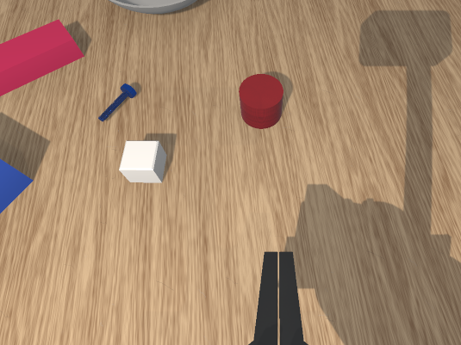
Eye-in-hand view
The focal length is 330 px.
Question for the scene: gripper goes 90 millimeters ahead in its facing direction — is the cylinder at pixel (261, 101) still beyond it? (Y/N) Y.
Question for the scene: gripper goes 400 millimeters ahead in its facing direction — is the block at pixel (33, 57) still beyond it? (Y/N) N.
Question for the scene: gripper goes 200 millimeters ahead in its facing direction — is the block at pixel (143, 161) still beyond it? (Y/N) N.
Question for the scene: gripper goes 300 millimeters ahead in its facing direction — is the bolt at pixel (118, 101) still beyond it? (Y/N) N.
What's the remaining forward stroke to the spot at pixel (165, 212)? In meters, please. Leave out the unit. 0.093
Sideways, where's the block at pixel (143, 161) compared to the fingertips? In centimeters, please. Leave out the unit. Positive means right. -10.6
